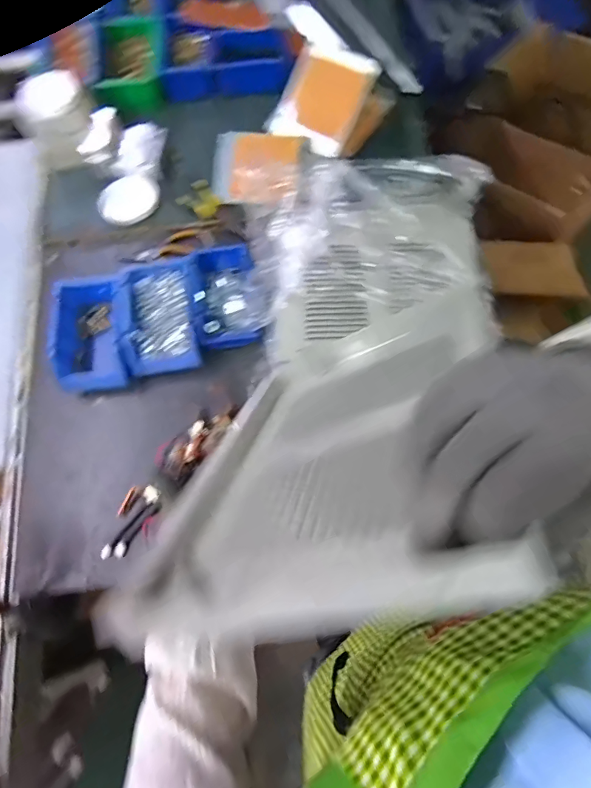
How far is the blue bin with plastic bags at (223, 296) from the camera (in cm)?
79.4
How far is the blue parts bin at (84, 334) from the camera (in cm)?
76.8
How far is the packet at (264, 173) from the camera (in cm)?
90.0
